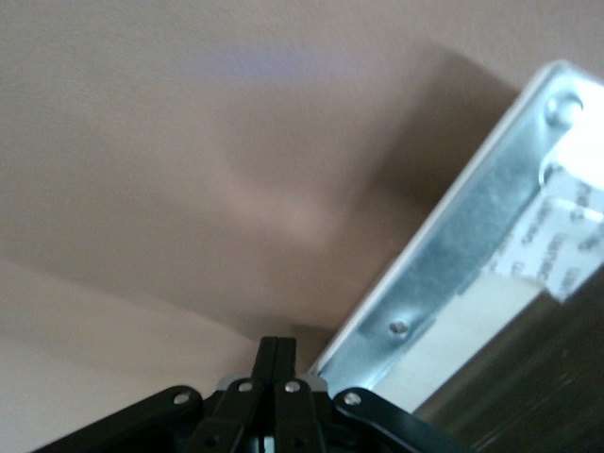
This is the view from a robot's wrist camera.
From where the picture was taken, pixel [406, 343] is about 13.1 cm away.
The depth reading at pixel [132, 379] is 20.2 cm.
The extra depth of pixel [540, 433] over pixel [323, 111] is 5.7 cm.
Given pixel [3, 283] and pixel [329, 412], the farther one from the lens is pixel [3, 283].
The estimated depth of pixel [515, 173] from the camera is 9.9 cm.
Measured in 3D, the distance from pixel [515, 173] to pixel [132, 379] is 21.1 cm.
